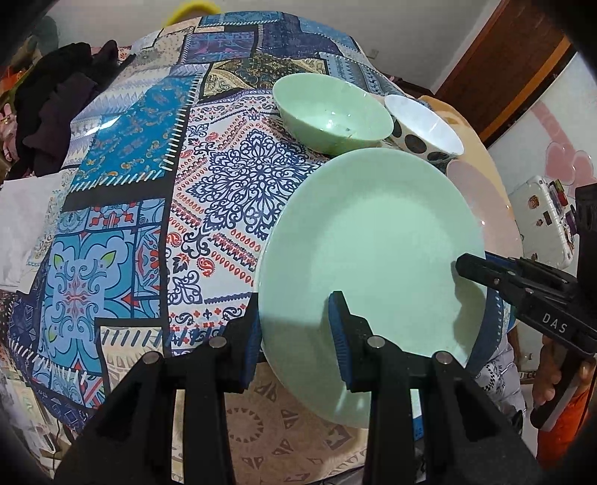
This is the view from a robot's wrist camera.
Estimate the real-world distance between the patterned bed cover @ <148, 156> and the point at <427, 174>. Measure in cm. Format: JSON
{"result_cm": 28.1}
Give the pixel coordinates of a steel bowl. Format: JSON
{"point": null}
